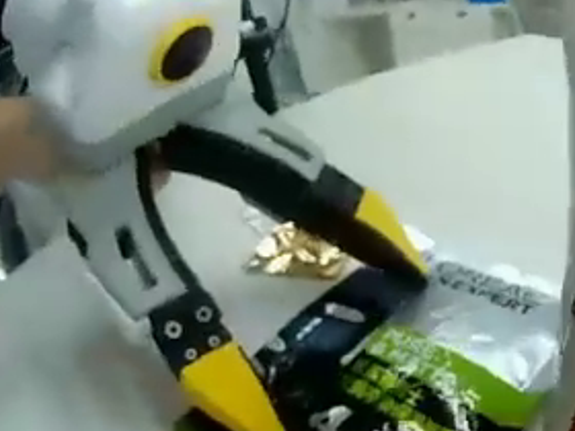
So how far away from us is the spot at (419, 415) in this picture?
13.3 centimeters
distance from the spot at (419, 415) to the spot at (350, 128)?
35.6 centimeters
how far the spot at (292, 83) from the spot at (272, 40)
331.0 centimeters
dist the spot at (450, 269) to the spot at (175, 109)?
14.3 centimeters
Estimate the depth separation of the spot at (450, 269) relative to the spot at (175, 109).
4.4 centimeters
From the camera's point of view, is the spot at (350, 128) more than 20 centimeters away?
yes
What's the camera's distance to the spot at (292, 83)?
378.9 centimeters
